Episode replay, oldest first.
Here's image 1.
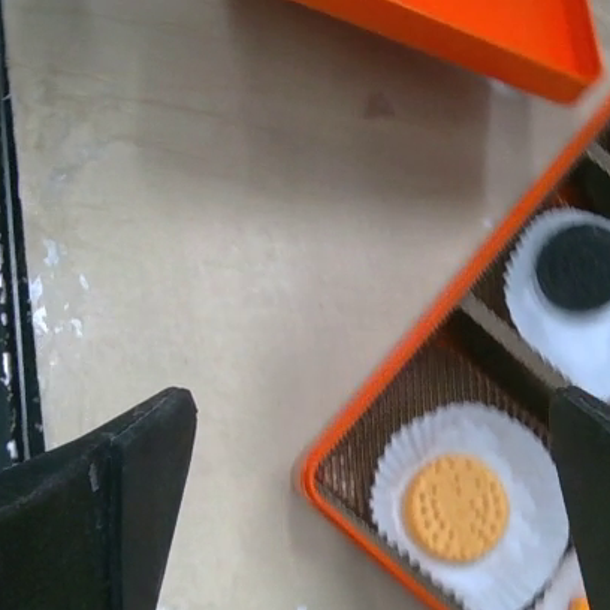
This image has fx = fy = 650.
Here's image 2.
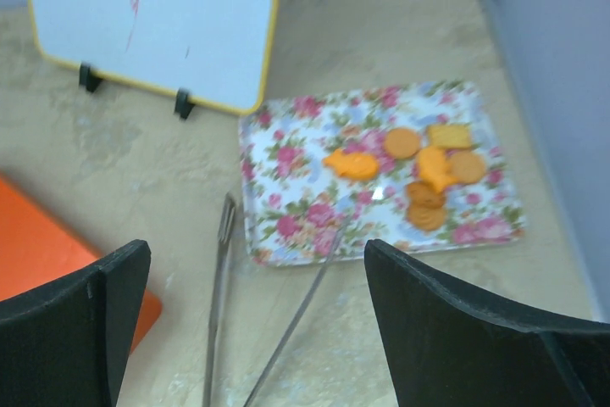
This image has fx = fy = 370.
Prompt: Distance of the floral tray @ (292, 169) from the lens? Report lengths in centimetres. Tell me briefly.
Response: Close to 44.2 centimetres.

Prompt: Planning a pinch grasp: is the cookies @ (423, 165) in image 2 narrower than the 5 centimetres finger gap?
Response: yep

